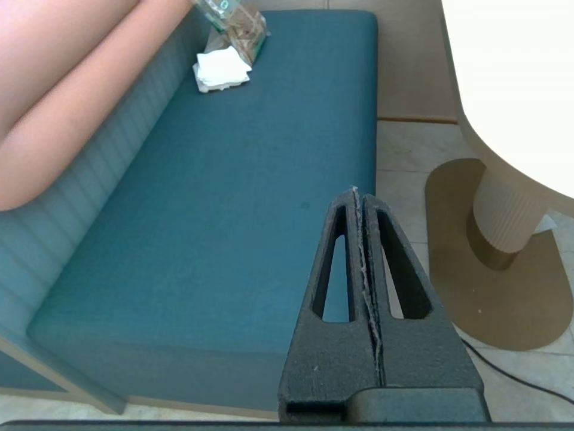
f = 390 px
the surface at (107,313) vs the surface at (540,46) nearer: The surface at (540,46).
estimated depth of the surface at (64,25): 61.3 cm.
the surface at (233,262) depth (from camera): 67.3 cm.
